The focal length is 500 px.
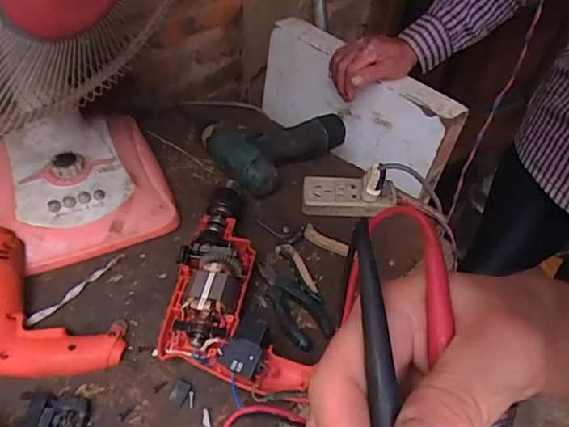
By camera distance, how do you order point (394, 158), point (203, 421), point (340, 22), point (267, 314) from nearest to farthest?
1. point (203, 421)
2. point (267, 314)
3. point (394, 158)
4. point (340, 22)

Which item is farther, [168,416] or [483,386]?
[168,416]

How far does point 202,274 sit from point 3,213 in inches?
10.86

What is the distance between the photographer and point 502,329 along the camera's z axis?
181 millimetres

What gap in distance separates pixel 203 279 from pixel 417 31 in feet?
1.686

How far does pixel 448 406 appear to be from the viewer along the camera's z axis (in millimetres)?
165

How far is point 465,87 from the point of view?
1180 millimetres

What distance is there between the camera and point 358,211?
2.303 feet

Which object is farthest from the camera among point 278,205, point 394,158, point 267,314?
point 394,158

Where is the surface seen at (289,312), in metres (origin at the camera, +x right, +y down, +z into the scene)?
(0.006, 0.120, 0.608)

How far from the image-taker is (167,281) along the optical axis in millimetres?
623

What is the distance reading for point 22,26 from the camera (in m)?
0.438

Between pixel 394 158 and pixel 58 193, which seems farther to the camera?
pixel 394 158

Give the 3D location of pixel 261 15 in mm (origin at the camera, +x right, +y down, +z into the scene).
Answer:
(-50, -427, 1080)

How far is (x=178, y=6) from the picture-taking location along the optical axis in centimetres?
91.3

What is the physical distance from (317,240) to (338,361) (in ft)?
1.644

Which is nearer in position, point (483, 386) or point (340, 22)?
point (483, 386)

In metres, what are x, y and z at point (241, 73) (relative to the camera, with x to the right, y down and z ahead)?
(-0.101, -0.328, 1.169)

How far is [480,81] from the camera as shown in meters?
1.189

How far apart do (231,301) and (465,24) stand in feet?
1.886

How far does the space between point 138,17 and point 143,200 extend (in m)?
0.239

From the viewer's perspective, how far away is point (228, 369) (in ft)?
1.665

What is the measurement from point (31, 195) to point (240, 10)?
63.0 cm
